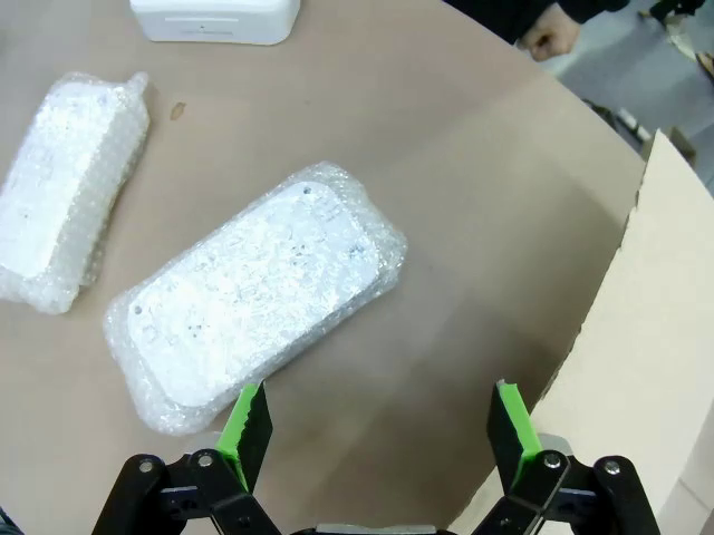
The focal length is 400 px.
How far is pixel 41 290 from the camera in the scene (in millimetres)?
193

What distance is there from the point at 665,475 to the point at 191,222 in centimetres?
32.1

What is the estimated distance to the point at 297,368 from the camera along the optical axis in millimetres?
245

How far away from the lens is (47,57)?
26.6 cm

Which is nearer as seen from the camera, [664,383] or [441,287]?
[664,383]

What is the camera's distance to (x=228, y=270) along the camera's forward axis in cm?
20.0

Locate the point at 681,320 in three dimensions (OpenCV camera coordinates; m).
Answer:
(0.163, 0.022, 0.157)

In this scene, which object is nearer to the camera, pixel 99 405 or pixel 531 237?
pixel 99 405

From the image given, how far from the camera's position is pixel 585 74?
4.718 ft

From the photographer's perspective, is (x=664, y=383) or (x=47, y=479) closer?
(x=664, y=383)

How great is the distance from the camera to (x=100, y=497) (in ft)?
0.705

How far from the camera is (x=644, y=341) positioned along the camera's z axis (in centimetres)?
15.0

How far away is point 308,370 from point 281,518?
10.2 centimetres

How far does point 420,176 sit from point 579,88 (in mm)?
1630

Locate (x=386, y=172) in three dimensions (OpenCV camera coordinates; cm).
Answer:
(2.0, -7.2, 27.3)

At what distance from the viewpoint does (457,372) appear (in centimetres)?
25.4

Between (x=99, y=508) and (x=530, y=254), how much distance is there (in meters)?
0.363

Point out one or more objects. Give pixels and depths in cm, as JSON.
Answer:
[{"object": "cardboard box", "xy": [658, 334], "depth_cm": 15.3}]
